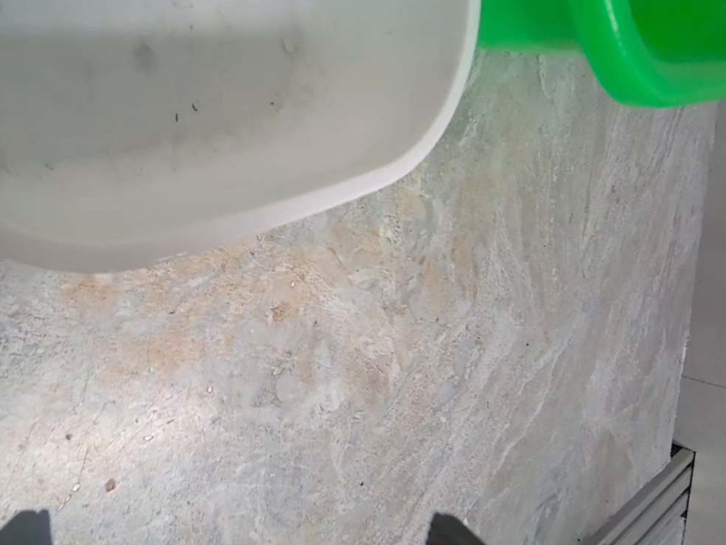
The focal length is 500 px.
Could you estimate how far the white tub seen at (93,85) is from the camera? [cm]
12.7cm
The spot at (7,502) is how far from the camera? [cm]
13.2cm
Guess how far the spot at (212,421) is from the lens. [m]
0.184m
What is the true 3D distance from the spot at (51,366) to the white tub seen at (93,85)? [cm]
8.0cm
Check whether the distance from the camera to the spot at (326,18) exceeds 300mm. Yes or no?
no
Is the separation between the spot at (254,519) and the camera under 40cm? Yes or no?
yes
